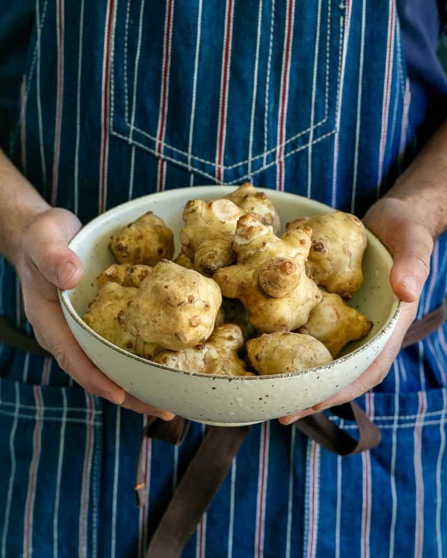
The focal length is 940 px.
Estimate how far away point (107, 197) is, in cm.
89.4
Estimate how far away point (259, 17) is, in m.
0.824
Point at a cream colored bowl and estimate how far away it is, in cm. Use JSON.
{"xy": [207, 386], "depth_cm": 63.6}
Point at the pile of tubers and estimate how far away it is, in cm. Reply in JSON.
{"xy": [233, 288], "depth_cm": 71.9}
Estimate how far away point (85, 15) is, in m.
0.840
